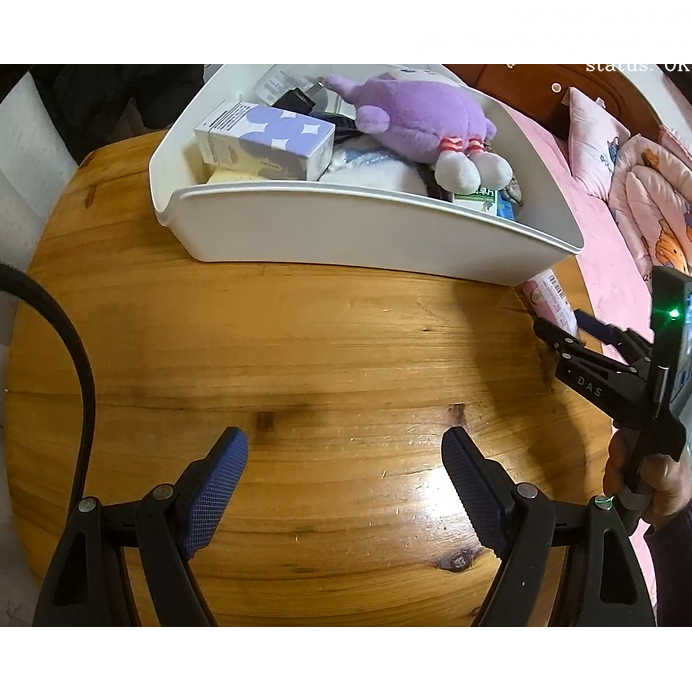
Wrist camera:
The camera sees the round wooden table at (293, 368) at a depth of 19.1 cm.
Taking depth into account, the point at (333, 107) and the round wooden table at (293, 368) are 26.0 cm apart.
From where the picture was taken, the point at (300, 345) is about 19.7 cm away.
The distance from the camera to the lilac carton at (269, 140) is 14.3 cm.
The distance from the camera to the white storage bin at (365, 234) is 17.8 cm.
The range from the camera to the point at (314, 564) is 15.5 cm.
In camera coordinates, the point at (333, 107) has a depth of 22.7 cm.
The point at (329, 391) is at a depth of 19.2 cm.
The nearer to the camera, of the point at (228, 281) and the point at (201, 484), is the point at (201, 484).
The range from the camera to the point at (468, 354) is 21.6 cm.
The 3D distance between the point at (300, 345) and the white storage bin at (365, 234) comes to 8.5 cm.
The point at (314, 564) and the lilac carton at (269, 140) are 27.0 cm apart.
